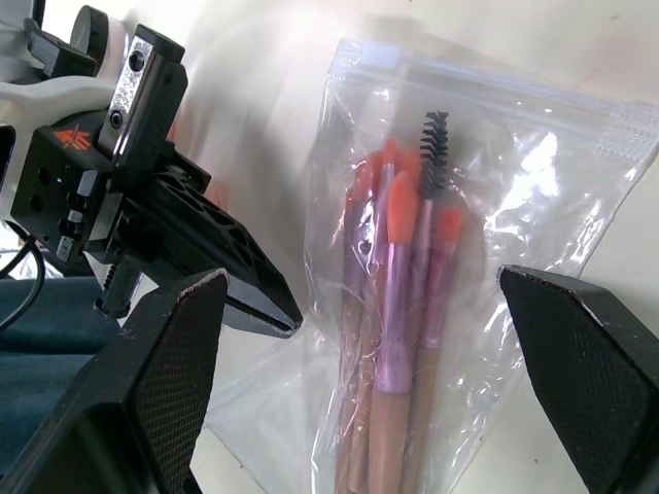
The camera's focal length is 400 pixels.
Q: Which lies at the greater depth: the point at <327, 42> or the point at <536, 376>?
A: The point at <327, 42>.
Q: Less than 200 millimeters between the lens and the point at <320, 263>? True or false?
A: True.
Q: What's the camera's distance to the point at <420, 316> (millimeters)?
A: Around 111 millimeters.
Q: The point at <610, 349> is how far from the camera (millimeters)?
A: Around 63 millimeters.
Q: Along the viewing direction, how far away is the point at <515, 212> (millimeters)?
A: Around 104 millimeters.
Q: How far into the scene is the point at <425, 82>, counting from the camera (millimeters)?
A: Around 123 millimeters.
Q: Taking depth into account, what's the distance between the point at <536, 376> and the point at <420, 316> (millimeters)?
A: Around 33 millimeters.
